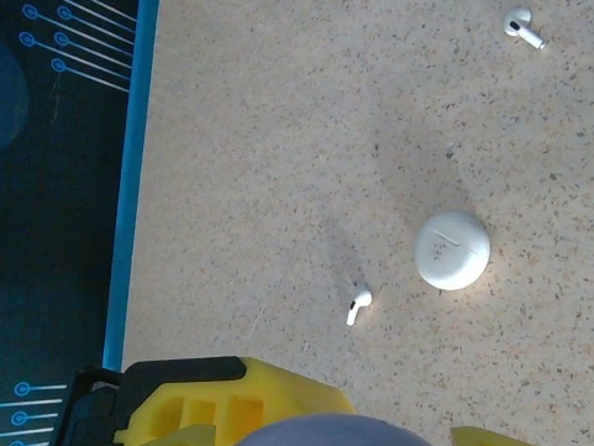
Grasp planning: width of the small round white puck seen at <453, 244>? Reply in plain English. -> 4.6 cm wide.
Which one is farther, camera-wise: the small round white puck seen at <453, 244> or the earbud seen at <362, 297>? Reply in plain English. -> I think the earbud.
